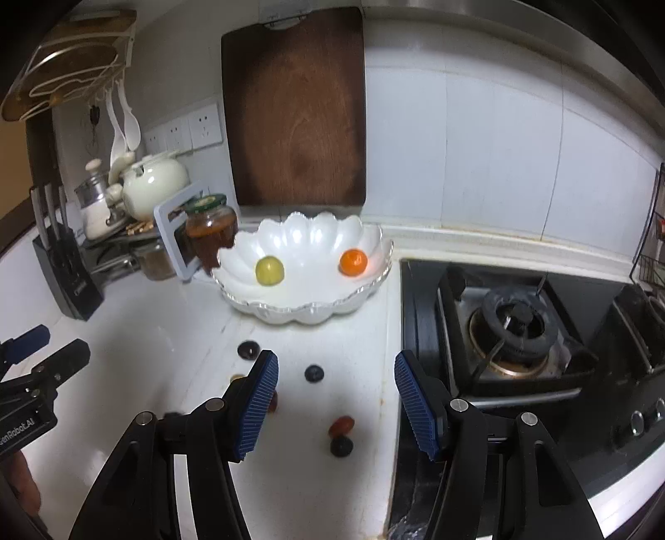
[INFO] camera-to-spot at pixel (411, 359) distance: 102 mm.
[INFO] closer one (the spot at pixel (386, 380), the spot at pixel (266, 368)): The spot at pixel (266, 368).
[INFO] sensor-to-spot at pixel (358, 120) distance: 357 mm.
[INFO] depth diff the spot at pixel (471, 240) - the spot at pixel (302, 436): 237 mm.
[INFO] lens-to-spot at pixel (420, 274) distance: 424 mm.
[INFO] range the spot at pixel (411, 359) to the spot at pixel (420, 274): 345 mm.
